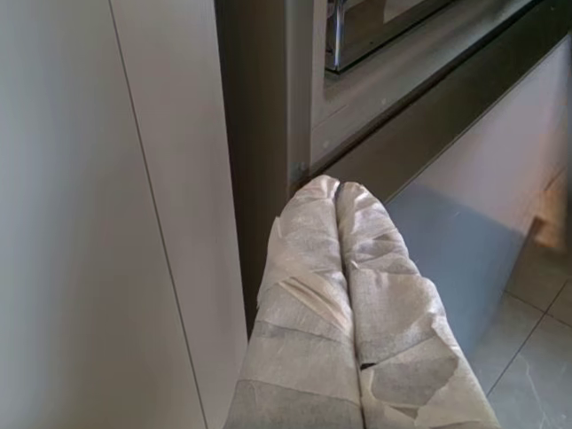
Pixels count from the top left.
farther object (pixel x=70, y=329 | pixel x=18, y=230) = pixel x=70, y=329
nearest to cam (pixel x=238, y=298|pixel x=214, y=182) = pixel x=214, y=182
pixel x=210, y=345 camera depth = 45.2 centimeters
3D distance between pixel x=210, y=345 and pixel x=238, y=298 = 4.3 centimeters
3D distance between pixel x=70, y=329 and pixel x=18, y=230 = 8.3 centimeters
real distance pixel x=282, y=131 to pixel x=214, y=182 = 5.5 centimeters
